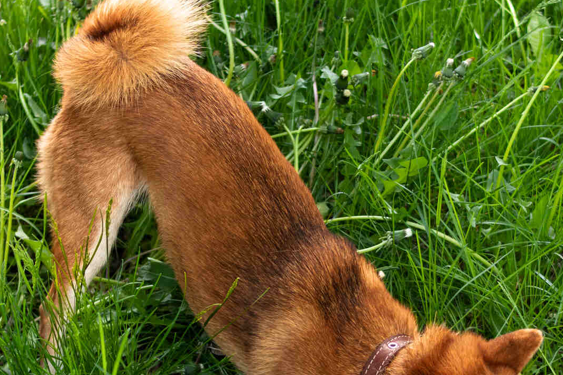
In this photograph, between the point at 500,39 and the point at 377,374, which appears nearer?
the point at 377,374

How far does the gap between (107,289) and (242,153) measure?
0.80 meters

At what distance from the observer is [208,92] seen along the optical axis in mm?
3209

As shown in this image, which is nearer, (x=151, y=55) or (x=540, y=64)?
(x=151, y=55)

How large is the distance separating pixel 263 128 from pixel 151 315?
803mm

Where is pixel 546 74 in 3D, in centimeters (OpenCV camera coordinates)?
(106, -45, 363)

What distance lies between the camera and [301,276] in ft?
9.94

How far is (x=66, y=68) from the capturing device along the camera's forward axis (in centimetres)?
330

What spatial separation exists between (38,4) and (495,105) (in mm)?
2050

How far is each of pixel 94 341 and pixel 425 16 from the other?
2.07 metres

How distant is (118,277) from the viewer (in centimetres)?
343

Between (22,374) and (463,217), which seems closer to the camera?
(22,374)

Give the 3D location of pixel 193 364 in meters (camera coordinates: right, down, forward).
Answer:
(-0.32, 0.64, 3.17)

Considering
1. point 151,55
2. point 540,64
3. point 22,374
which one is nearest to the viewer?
point 22,374

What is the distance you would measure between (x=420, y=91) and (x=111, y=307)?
1.58 m

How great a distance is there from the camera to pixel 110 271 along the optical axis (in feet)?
12.0

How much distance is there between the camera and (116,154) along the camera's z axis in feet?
10.7

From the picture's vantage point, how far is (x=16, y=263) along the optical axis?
332cm

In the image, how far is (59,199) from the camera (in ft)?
10.9

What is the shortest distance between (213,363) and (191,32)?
4.05 ft

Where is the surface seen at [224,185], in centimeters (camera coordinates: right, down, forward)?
(-20, -1, 306)

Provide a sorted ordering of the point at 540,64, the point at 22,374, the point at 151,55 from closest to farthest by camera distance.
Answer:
the point at 22,374
the point at 151,55
the point at 540,64

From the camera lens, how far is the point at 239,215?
3053mm
